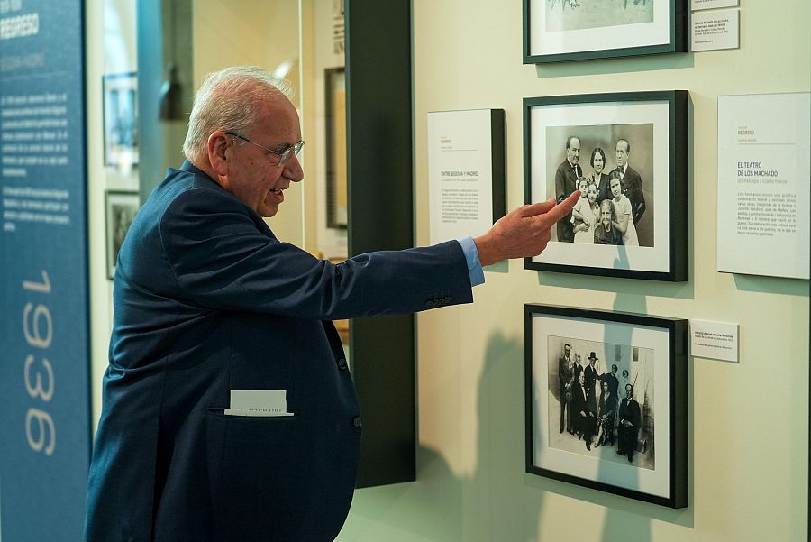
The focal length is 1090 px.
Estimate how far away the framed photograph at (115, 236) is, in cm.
409.0
